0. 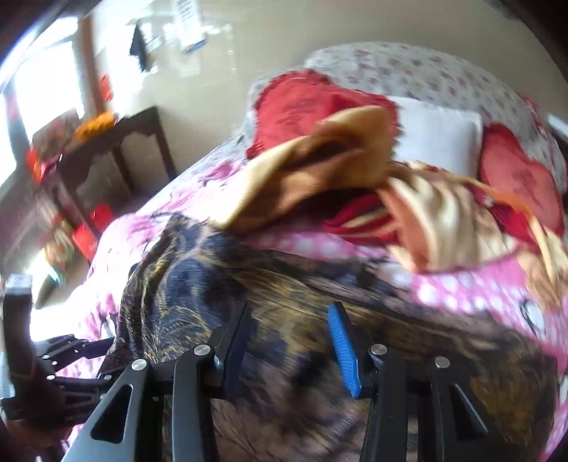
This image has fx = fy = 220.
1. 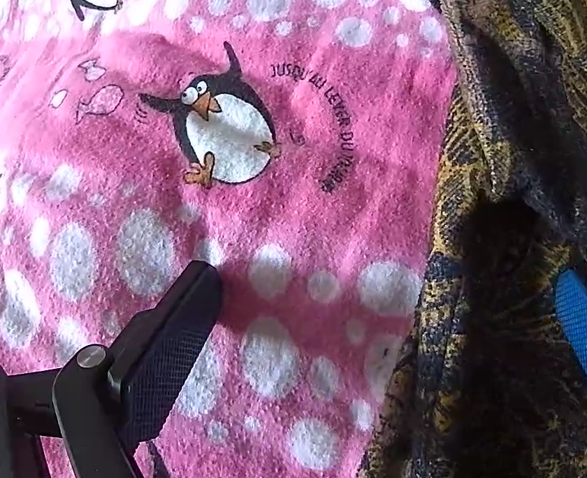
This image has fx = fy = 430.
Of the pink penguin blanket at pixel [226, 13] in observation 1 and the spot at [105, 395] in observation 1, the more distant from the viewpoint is the pink penguin blanket at pixel [226, 13] in observation 1.
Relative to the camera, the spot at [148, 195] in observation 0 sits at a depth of 175.8 cm.
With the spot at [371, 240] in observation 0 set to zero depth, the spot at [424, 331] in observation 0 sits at -7.3 cm.
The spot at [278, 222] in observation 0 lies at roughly 22.4 cm from the camera.
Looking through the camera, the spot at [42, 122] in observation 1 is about 14.2 cm away.
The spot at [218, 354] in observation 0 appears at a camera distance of 7.3 cm.
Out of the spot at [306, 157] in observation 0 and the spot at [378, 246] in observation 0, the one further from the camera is the spot at [378, 246] in observation 0.
